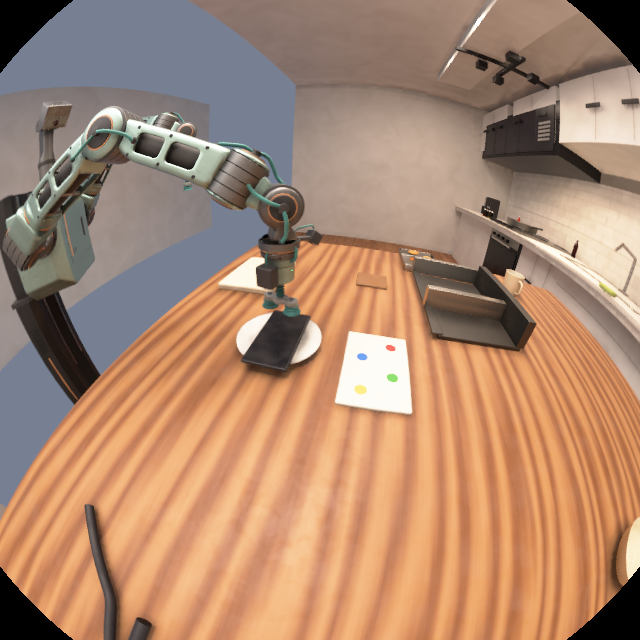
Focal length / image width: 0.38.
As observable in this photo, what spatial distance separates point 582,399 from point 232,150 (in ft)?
3.015

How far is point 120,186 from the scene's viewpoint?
226.3 centimetres

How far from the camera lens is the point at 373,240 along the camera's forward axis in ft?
13.608

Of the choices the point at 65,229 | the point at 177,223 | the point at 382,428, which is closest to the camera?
the point at 382,428

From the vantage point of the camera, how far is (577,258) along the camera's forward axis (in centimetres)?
156.3

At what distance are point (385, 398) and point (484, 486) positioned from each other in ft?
0.736

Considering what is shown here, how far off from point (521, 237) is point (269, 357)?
2403mm

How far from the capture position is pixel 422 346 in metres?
0.511

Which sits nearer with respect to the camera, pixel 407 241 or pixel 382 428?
pixel 382 428

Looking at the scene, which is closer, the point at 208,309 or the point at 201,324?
the point at 201,324

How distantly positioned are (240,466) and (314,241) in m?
0.390

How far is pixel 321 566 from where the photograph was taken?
0.565 feet

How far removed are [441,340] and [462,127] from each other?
4390mm

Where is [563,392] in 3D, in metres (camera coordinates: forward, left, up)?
(0.366, -0.602, -0.179)

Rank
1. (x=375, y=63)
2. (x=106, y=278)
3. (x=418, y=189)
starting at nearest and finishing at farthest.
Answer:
1. (x=375, y=63)
2. (x=106, y=278)
3. (x=418, y=189)

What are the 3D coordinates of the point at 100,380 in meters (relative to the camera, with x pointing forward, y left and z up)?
(0.353, 0.461, -0.127)

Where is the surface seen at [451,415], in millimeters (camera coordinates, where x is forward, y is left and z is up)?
(355, -227, -165)

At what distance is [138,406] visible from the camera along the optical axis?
327 millimetres

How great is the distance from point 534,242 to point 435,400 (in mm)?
2194

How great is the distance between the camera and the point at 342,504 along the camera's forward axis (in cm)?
24.2

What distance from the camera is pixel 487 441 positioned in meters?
0.303

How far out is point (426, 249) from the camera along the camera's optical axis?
4012mm

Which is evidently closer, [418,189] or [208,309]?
[208,309]
